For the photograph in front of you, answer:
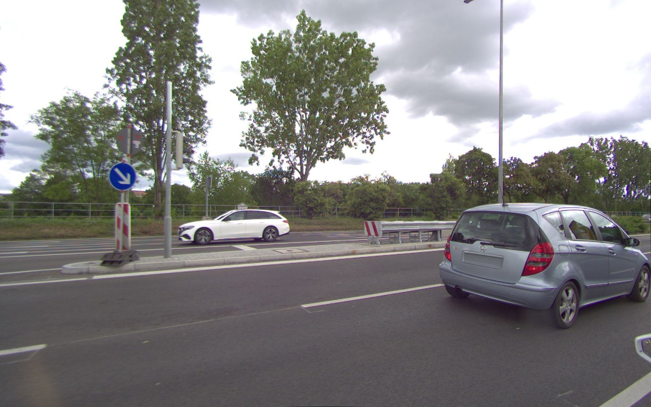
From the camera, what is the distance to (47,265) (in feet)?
24.6

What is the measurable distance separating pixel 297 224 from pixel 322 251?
6659mm

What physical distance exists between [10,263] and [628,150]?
93669mm

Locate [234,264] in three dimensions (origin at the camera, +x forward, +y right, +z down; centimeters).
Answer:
(789, -222, 132)

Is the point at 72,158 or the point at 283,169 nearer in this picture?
the point at 72,158

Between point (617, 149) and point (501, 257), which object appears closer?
point (501, 257)

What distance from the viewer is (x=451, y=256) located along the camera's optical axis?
430cm

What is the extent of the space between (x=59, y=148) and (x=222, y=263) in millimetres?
25780

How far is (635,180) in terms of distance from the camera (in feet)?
248

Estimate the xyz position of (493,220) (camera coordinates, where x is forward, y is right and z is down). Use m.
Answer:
(3.97, 1.97, 0.16)

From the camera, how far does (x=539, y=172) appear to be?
5735 cm

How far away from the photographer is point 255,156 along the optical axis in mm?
33004

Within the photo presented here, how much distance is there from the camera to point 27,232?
62.3ft

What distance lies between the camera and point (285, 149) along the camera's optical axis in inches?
1358

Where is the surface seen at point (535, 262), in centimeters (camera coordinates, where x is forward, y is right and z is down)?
(397, 247, 64)

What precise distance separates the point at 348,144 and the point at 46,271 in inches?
1076

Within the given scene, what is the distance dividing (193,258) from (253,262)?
54.2 inches

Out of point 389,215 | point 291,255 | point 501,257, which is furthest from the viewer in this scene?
point 389,215

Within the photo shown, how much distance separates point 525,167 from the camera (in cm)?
5307

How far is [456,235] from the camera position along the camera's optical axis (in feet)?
14.2

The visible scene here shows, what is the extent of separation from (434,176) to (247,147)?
21.1 metres

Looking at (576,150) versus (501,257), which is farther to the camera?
(576,150)

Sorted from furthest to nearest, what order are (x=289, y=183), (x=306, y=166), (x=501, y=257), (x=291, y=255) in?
(x=289, y=183) → (x=306, y=166) → (x=291, y=255) → (x=501, y=257)
